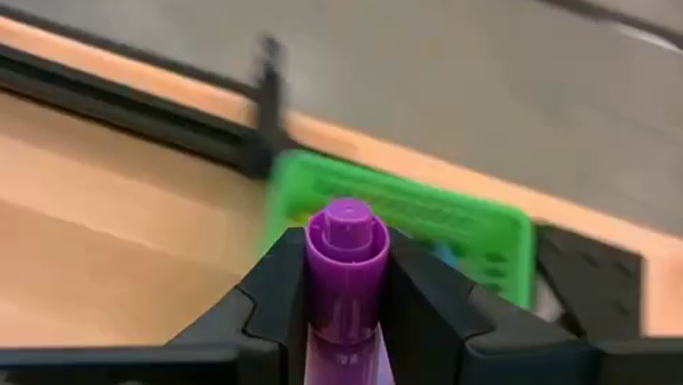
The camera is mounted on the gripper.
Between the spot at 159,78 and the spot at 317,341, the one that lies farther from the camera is the spot at 159,78.
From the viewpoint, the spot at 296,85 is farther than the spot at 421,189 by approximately 38.3 inches.
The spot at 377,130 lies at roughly 46.6 inches from the camera.
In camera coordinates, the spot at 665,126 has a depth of 53.7 inches.
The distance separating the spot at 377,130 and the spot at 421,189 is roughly 39.0 inches.
